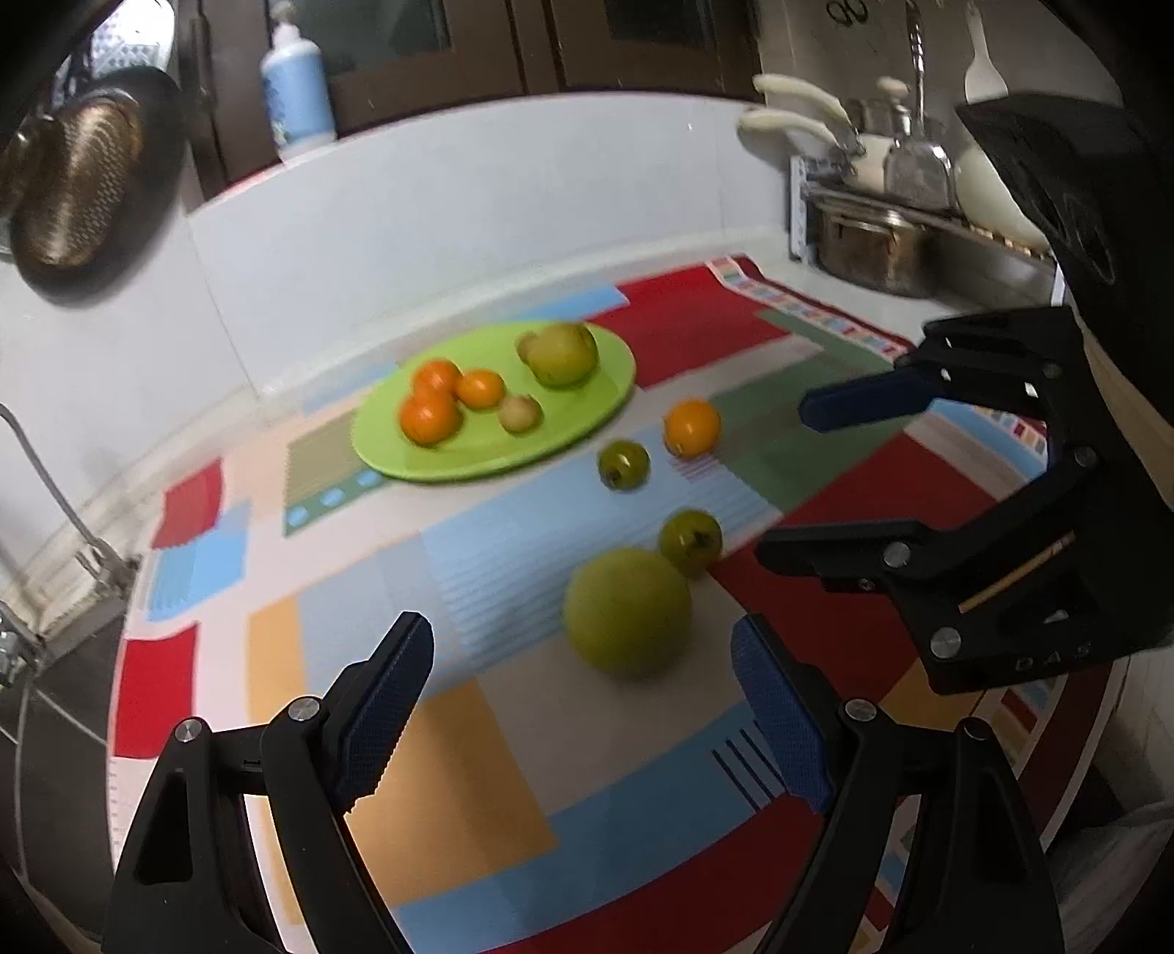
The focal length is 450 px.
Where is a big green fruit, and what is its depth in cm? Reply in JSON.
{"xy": [629, 604], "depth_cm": 14.8}
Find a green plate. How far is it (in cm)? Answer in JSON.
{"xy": [478, 448], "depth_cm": 28.2}
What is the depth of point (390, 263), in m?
0.356
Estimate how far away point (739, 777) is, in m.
0.131
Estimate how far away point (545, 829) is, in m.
0.127
